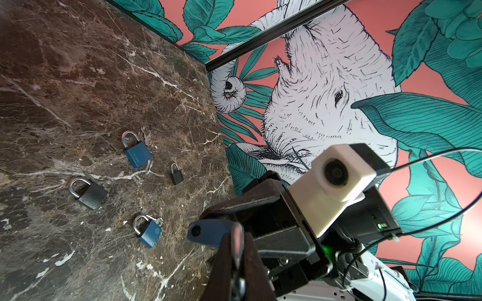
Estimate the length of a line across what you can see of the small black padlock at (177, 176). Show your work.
Actual span: about 4.8 cm
Opposite edges: (177, 165), (177, 184)
Apparent span = 184 - 165 = 19 px
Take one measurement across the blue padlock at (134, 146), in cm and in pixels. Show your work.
Actual span: about 4.2 cm
Opposite edges: (125, 153), (143, 141)
Apparent span = sqrt((143 - 125)^2 + (153 - 141)^2) = 22 px
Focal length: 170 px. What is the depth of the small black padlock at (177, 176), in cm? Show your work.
Depth = focal length * actual span / apparent span = 170 * 4.8 / 19 = 42.9 cm
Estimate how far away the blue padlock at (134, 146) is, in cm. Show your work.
Depth = focal length * actual span / apparent span = 170 * 4.2 / 22 = 32.5 cm
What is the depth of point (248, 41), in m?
0.73
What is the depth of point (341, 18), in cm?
61.4
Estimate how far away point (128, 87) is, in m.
0.38
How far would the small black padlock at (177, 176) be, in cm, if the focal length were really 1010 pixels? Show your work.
Depth = focal length * actual span / apparent span = 1010 * 4.8 / 19 = 255.2 cm
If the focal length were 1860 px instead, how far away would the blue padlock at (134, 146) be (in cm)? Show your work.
Depth = focal length * actual span / apparent span = 1860 * 4.2 / 22 = 355.1 cm
